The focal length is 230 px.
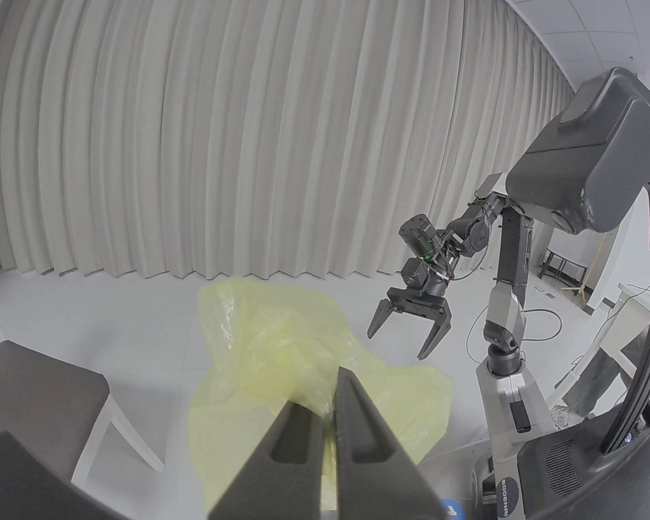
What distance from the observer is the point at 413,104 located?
121.3 cm

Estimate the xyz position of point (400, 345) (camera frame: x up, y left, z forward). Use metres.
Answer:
(-0.450, -0.396, 1.159)

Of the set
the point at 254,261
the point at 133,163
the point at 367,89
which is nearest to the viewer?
the point at 133,163

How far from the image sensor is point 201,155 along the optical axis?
3.650 ft

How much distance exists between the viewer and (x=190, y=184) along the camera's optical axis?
1.192 meters

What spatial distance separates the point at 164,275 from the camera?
132.0cm

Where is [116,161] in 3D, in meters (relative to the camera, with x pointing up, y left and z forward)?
(0.535, 1.167, 0.953)

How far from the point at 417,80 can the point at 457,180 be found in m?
0.775

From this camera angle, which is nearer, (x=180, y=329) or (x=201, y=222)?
(x=180, y=329)

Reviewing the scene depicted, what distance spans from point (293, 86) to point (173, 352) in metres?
1.455

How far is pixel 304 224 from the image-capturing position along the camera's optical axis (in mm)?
1440

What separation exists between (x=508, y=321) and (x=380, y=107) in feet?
4.242

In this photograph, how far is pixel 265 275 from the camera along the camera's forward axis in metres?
1.513

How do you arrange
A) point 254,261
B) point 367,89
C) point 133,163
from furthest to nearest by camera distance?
point 254,261 > point 367,89 > point 133,163

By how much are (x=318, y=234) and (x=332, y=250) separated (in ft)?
0.564

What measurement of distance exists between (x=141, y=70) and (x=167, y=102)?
234 mm

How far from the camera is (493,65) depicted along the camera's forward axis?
1101 millimetres

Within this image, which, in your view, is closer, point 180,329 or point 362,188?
point 180,329

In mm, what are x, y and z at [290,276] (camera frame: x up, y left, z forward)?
(-115, 236, 1606)

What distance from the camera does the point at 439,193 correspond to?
157.3 cm

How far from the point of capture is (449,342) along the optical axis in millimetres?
1210

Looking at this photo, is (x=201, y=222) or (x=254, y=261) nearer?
(x=201, y=222)

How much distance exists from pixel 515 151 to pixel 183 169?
237.1 centimetres
